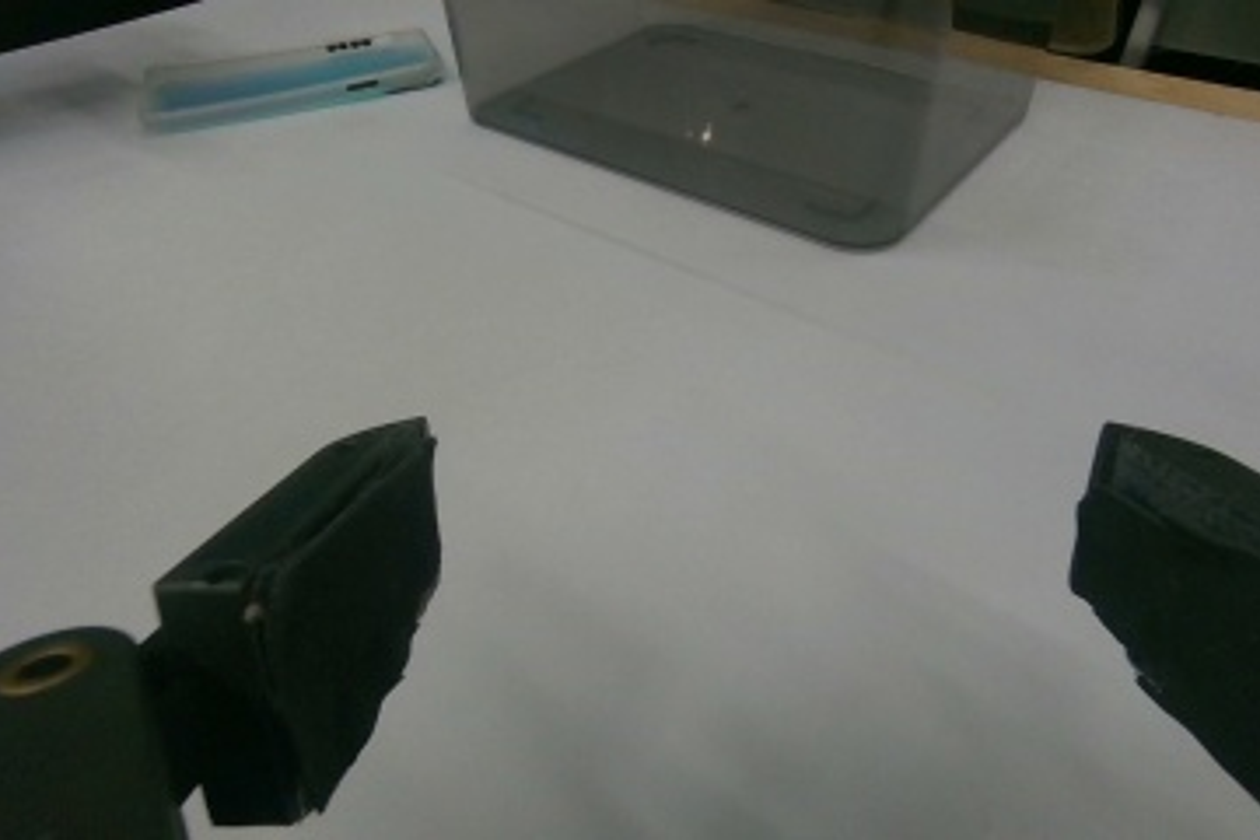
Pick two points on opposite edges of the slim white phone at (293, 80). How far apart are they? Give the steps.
Physical span ~ 15.0 cm
Edges: (142, 103), (440, 58)
Span in the image = sqrt((440 - 142)**2 + (103 - 58)**2) = 301 px
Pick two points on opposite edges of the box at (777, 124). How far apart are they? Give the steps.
Physical span ~ 23.9 cm
Edges: (481, 124), (1016, 124)
Span in the image = 1016 - 481 = 535 px
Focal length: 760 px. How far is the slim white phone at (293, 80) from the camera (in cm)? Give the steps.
Depth = focal length * physical span / span in the image = 760 * 15.0 / 301 = 37.9 cm
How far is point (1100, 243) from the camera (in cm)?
27.3
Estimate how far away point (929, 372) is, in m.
0.227
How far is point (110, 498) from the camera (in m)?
0.202
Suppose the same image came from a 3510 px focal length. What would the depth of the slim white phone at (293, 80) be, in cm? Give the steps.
Depth = focal length * physical span / span in the image = 3510 * 15.0 / 301 = 174.9 cm
